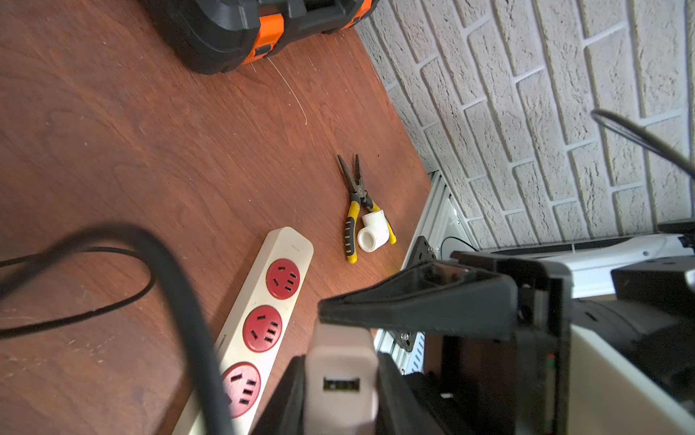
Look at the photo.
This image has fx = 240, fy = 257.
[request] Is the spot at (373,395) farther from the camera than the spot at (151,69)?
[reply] no
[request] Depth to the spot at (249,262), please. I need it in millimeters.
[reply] Somewhere near 278 mm.
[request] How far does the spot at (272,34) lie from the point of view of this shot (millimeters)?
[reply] Approximately 286 mm.
